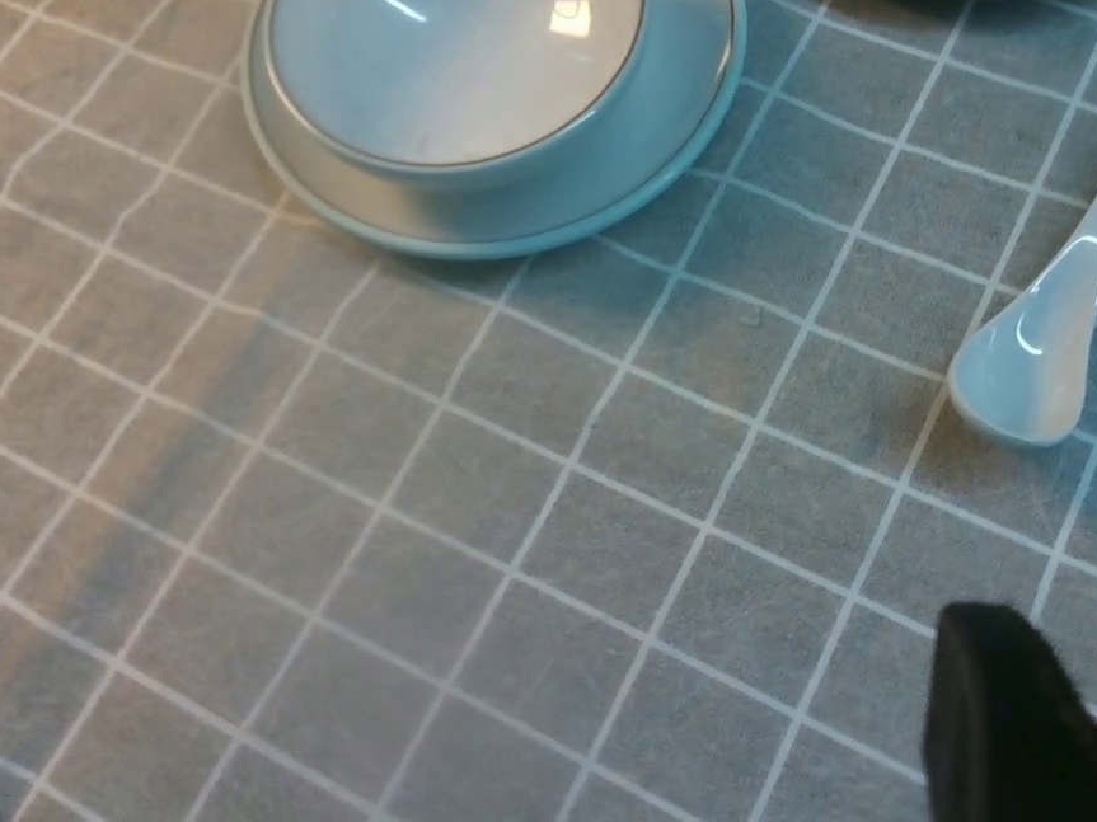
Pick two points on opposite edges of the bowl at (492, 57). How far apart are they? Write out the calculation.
Actual size ≈ 17.9 cm
Edge pixels: (243, 82), (736, 82)
Size in the image = 736 − 243 = 493 px
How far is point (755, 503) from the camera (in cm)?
35.9
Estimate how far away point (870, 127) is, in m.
0.408
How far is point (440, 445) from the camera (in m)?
0.376
